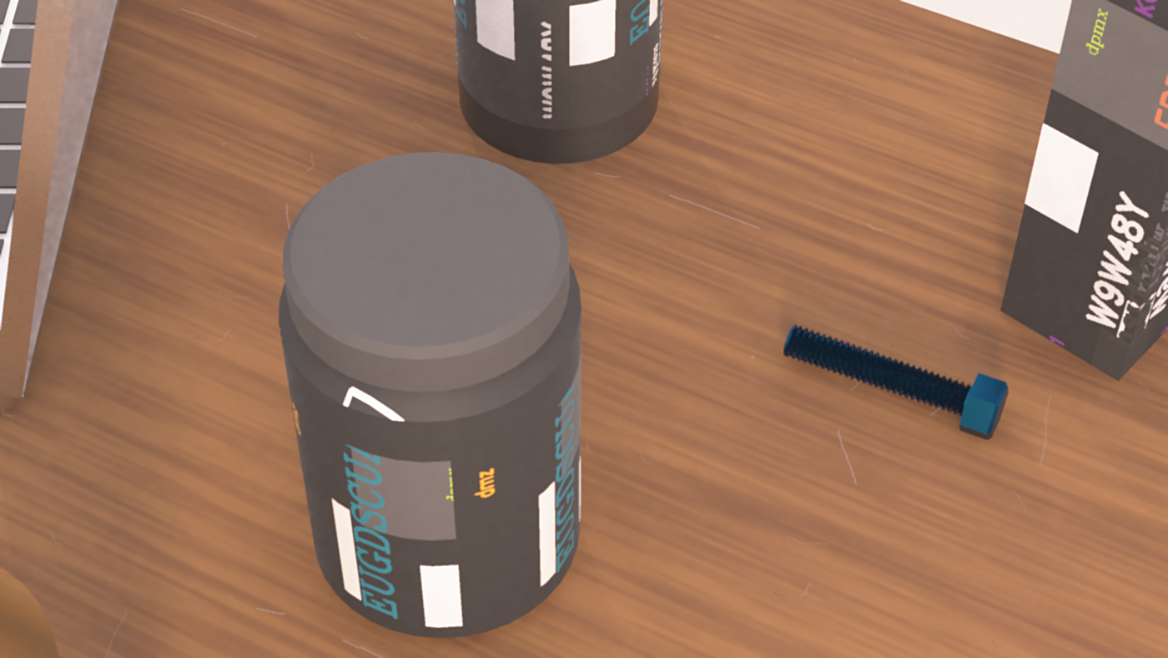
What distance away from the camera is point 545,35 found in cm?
61.2

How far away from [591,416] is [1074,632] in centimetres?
14.4

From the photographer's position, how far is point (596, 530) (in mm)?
557

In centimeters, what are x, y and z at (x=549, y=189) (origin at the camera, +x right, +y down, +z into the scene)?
(-1.1, -4.3, 64.3)

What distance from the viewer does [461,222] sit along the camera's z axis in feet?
1.56

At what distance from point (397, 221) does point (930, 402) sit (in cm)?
17.9

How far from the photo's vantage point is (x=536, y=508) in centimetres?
50.3

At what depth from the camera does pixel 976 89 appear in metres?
0.68

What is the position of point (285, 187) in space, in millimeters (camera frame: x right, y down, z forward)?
(-93, -44, 644)

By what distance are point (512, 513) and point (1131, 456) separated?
186 mm

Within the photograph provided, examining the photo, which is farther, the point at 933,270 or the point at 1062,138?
the point at 933,270

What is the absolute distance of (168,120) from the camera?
664 mm

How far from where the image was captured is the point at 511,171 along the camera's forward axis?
486mm

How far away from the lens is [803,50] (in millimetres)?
687

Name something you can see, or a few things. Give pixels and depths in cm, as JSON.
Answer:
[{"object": "jar", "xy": [435, 391], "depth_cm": 45.8}]

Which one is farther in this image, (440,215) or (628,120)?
(628,120)

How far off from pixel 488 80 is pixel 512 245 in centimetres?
17.5

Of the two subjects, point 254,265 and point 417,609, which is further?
point 254,265
